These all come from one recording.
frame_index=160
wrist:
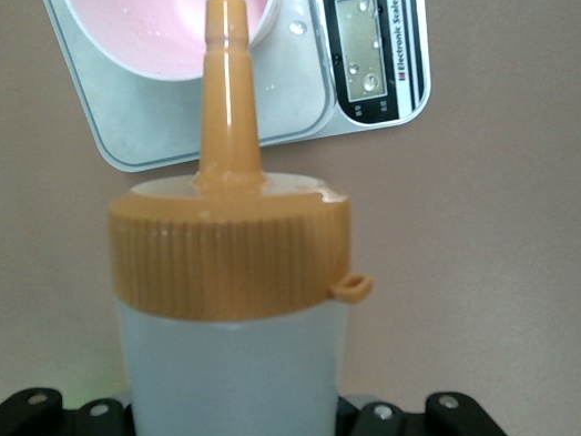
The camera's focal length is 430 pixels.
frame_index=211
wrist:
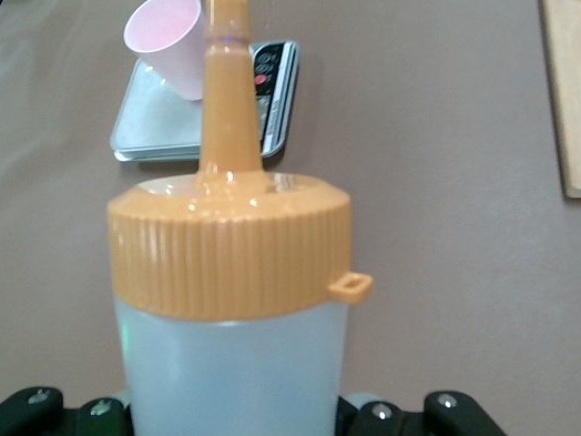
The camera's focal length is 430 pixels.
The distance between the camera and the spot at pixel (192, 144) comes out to 17 inches.
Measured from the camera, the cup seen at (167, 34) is 15 inches away.
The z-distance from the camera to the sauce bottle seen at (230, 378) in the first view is 3 inches.
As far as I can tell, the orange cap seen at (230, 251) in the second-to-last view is 3 inches from the camera.
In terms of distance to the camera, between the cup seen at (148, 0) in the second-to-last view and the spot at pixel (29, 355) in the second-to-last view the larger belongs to the spot at pixel (29, 355) in the second-to-last view.
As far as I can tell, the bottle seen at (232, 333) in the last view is 3 inches from the camera.
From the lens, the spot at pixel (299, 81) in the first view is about 9 inches away.
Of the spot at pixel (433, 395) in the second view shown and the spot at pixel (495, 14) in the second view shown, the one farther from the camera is the spot at pixel (495, 14) in the second view shown.
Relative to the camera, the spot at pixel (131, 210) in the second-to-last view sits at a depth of 3 inches.
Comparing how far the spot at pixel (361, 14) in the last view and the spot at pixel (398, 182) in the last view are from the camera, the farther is the spot at pixel (361, 14) in the last view.
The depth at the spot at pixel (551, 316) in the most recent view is 12 inches.
